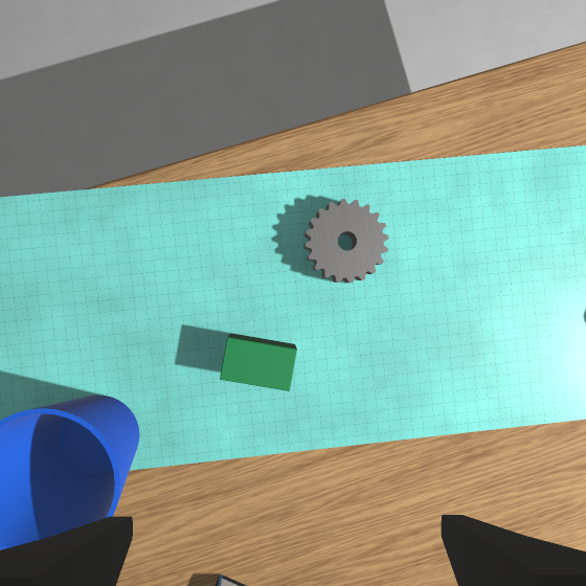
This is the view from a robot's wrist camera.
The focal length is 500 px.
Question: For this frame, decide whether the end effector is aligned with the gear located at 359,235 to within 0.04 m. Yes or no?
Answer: no

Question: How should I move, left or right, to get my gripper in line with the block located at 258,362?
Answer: left

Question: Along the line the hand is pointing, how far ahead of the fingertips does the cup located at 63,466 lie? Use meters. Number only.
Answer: 0.246

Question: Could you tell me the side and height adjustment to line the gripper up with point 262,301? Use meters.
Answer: left 0.019 / up 0.031

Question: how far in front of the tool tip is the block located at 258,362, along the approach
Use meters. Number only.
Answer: 0.234

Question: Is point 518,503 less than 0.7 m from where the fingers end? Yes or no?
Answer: yes

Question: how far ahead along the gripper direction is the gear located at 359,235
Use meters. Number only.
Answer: 0.250

